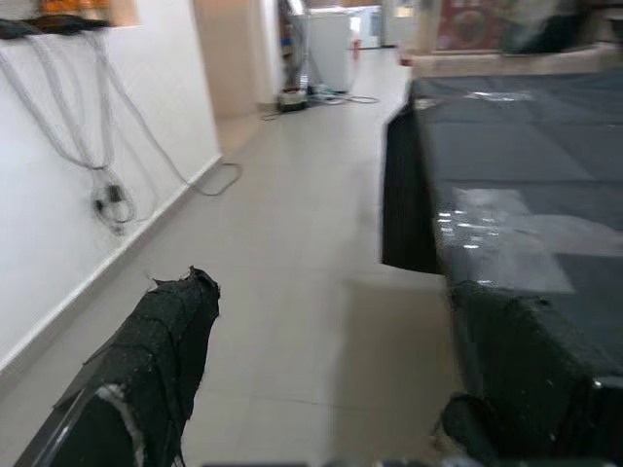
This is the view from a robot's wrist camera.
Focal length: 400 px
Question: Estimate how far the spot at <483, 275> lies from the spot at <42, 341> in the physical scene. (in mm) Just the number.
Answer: 1298

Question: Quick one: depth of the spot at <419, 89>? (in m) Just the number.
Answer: 0.770

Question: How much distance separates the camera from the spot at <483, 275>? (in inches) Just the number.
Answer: 11.1

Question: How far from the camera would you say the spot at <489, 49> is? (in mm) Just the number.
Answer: 1096

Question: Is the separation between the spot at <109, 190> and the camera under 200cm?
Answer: yes

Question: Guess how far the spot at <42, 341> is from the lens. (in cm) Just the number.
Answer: 115.9

